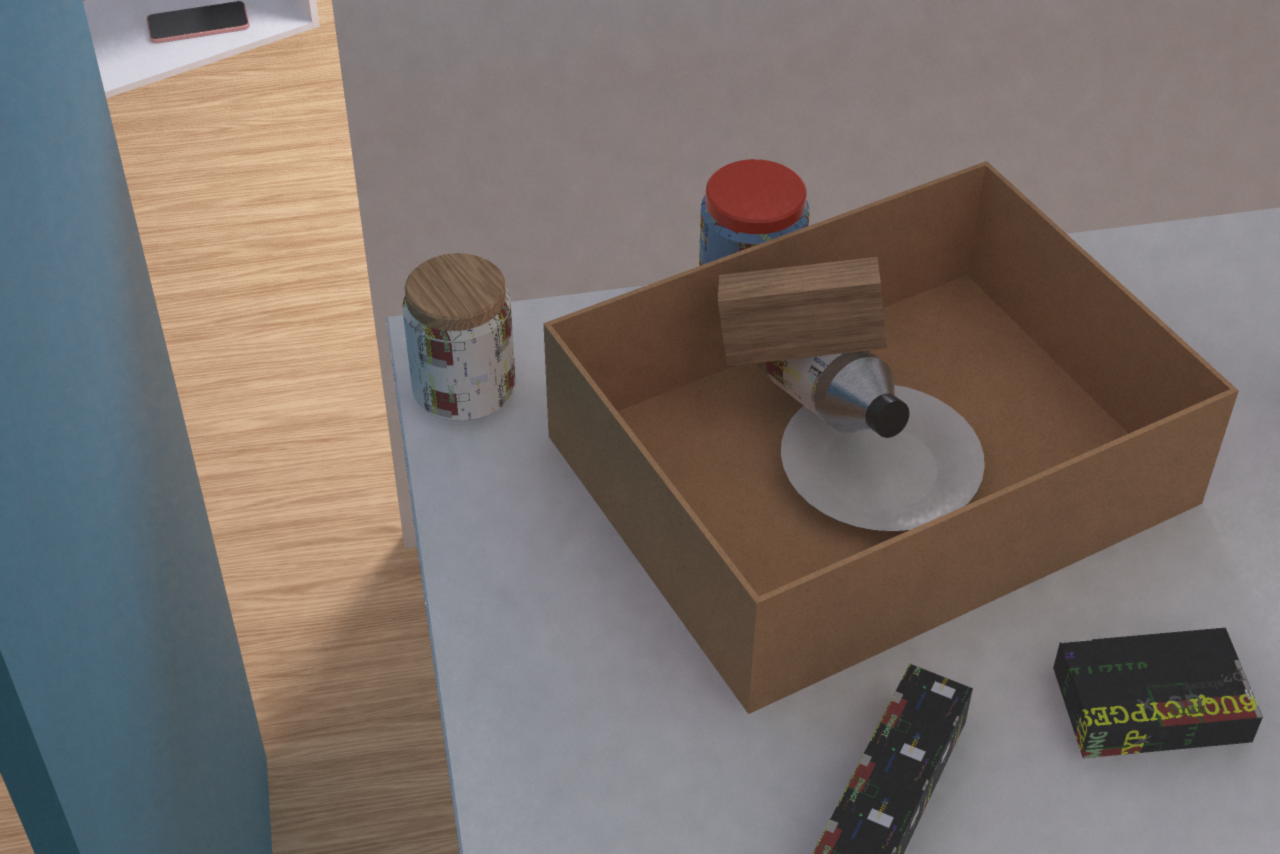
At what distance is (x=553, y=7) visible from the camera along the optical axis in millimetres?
1710

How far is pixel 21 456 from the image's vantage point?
0.891 metres

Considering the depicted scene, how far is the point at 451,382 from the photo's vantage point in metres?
1.447

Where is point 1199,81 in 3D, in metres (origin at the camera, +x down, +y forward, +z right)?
(-0.350, 1.914, 0.566)

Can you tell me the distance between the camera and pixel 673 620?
1347 millimetres

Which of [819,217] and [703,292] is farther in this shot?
[819,217]

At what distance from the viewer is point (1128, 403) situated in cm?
145.8

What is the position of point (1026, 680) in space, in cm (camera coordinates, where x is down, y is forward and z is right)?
(17.6, 131.1, 26.8)

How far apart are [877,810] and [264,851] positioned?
33.00 inches

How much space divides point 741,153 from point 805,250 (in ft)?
1.370

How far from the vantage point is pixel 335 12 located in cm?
167.2

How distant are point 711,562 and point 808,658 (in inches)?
3.93

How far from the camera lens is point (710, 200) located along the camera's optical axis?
4.823 ft

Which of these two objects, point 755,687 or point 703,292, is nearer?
point 755,687

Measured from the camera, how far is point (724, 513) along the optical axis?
55.65 inches

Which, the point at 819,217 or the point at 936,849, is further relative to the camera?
the point at 819,217

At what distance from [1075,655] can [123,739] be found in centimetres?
62.7
